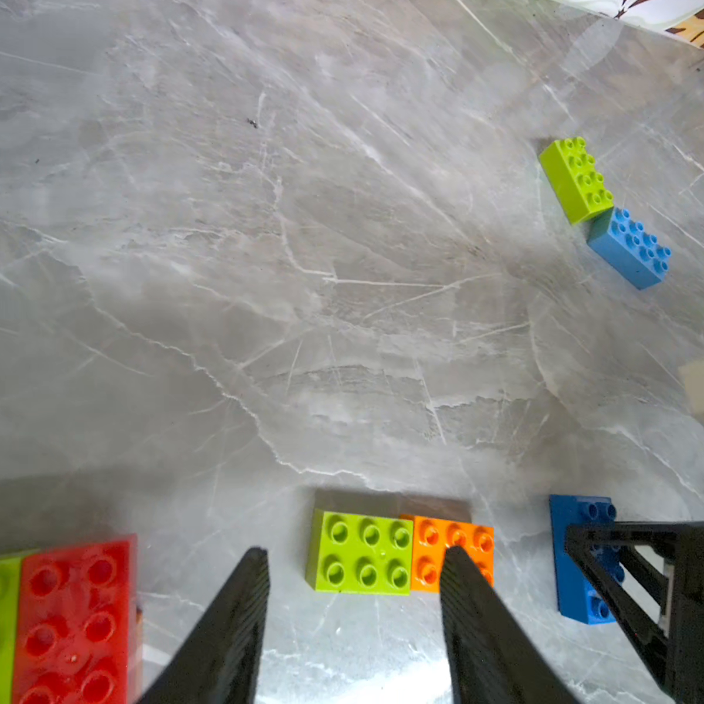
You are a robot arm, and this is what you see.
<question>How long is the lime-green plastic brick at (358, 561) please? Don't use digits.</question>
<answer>five centimetres</answer>
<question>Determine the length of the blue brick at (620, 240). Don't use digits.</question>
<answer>seven centimetres</answer>
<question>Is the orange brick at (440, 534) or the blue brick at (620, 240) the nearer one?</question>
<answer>the orange brick</answer>
